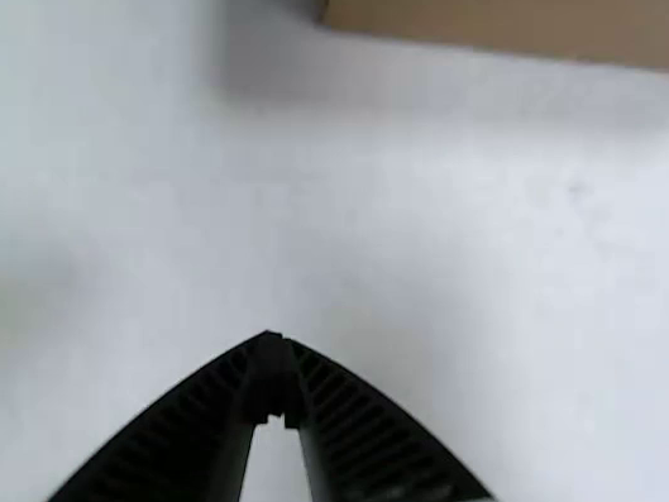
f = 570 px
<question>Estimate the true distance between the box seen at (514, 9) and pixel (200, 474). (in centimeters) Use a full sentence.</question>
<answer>Pixel (200, 474) lies at a distance from the box seen at (514, 9) of about 17.9 cm.</answer>
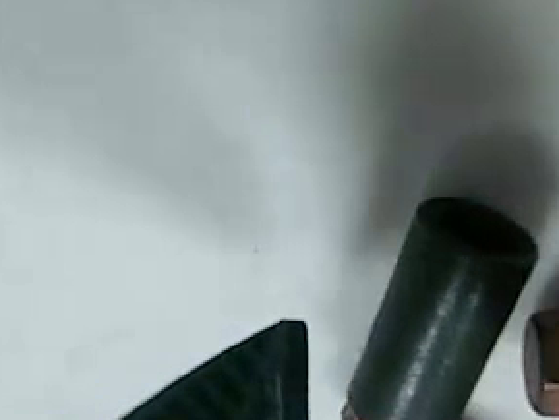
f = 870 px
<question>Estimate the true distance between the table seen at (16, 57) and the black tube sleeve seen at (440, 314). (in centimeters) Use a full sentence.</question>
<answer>The black tube sleeve seen at (440, 314) lies at a distance from the table seen at (16, 57) of about 6.9 cm.</answer>
